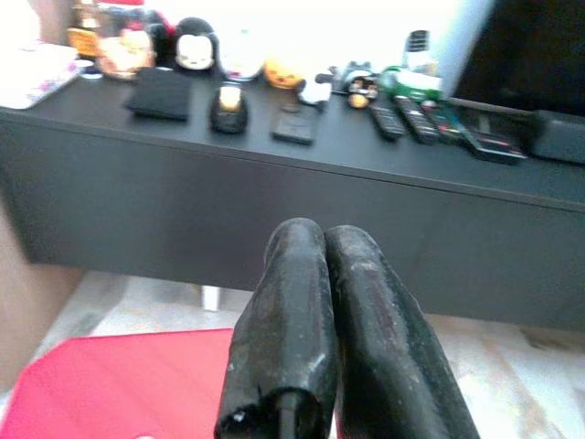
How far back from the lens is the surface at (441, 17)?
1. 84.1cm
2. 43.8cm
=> 1
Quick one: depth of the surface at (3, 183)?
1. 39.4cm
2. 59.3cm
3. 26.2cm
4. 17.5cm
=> 2
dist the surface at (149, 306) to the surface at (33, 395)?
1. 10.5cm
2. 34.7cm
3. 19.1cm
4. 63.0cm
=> 4
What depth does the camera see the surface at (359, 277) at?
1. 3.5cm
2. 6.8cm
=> 2
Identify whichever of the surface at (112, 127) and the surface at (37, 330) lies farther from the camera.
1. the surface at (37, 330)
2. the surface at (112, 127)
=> 1
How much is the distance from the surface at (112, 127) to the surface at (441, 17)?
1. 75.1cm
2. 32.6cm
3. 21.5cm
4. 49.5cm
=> 1
